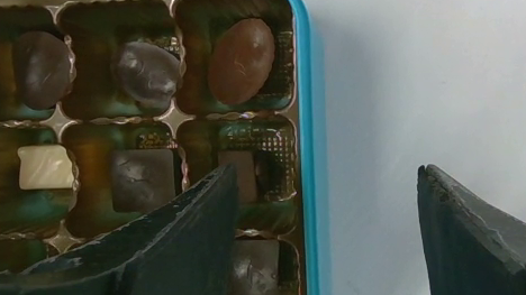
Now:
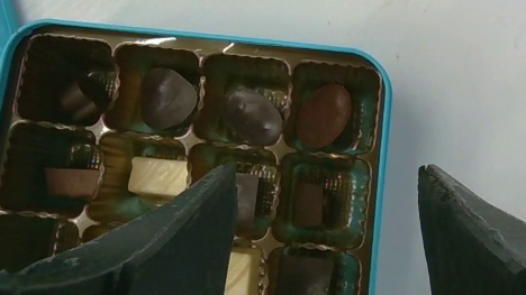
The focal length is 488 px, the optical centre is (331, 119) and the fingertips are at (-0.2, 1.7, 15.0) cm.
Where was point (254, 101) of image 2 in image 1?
[152, 57]
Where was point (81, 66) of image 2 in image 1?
out of view
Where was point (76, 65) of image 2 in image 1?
out of view
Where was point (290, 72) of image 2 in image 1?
[172, 12]
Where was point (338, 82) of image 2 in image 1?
[253, 15]
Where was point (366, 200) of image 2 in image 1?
[295, 165]
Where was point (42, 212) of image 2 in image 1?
out of view
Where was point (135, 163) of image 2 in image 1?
[23, 155]
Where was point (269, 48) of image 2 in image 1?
out of view
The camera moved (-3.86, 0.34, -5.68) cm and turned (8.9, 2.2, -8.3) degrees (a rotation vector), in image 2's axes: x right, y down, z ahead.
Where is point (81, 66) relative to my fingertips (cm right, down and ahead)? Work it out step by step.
Same point in image 1: out of view, so can't triangulate
Depth ≈ 25.1 cm
Right of the camera = (x − centre x) × depth ÷ focal length = (81 − 331) × 25.1 ÷ 488 = -12.9 cm
Down from the camera = (y − centre y) × depth ÷ focal length = (66 − 119) × 25.1 ÷ 488 = -2.7 cm
Offset = (right, down, depth) − fingertips = (-12.9, -2.7, 25.1) − (-0.2, 1.7, 15.0) = (-12.7, -4.4, 10.1) cm
Would closing now pinch that exact spot? no
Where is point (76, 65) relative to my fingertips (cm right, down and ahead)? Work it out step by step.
Same point in image 1: out of view, so can't triangulate
Depth ≈ 25.0 cm
Right of the camera = (x − centre x) × depth ÷ focal length = (76 − 331) × 25.0 ÷ 488 = -13.1 cm
Down from the camera = (y − centre y) × depth ÷ focal length = (65 − 119) × 25.0 ÷ 488 = -2.8 cm
Offset = (right, down, depth) − fingertips = (-13.1, -2.8, 25.0) − (-0.2, 1.7, 15.0) = (-12.9, -4.5, 10.0) cm
Would closing now pinch that exact spot? no
